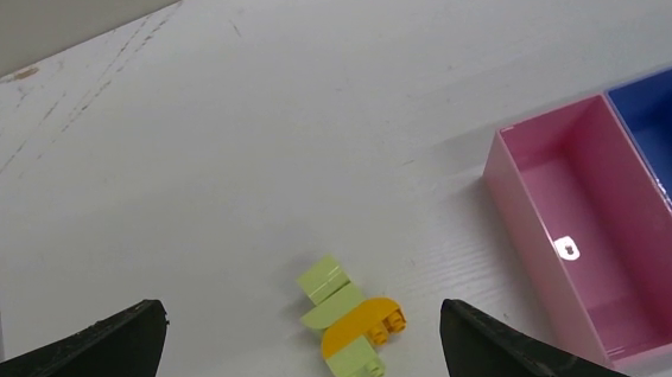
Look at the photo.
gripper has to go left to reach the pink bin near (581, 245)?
No.
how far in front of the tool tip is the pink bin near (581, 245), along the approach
About 0.144 m.
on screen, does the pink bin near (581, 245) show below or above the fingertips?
Above.
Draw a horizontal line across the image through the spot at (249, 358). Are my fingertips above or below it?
Above.
